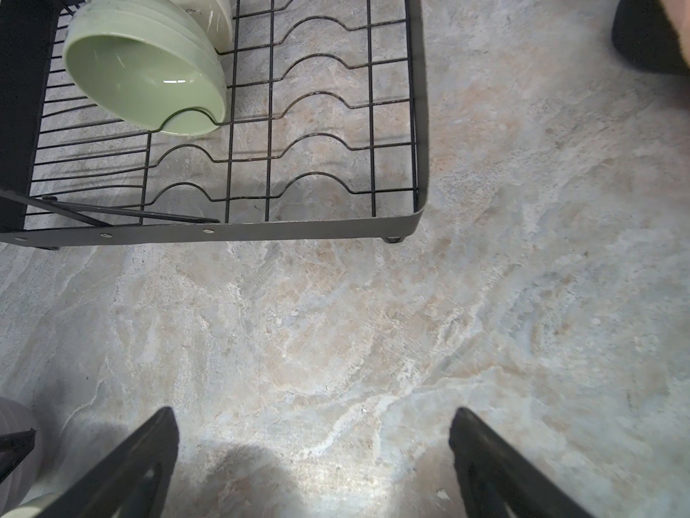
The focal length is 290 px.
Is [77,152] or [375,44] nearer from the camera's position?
[375,44]

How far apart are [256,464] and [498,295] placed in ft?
0.778

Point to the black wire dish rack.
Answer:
(234, 231)

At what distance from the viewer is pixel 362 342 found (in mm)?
247

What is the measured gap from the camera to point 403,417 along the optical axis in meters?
0.234

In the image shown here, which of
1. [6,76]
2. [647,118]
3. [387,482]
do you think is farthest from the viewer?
[6,76]

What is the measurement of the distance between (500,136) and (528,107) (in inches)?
1.29

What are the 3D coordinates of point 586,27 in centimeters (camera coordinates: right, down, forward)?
(20.4, -18.3, 26.9)

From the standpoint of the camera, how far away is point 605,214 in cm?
24.3

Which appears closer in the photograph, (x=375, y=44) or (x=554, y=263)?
(x=554, y=263)

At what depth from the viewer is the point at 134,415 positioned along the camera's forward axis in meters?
0.255

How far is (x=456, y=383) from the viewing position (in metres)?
0.235

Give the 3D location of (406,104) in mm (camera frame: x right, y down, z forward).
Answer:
(54, -132, 273)

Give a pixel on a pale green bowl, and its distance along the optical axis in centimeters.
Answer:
(145,77), 24.7 centimeters

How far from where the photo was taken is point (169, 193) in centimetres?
28.7

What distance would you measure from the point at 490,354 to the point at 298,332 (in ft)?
0.510

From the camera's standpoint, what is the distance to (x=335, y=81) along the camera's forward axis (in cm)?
28.2

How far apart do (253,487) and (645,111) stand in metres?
0.423

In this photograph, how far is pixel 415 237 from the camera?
256 millimetres
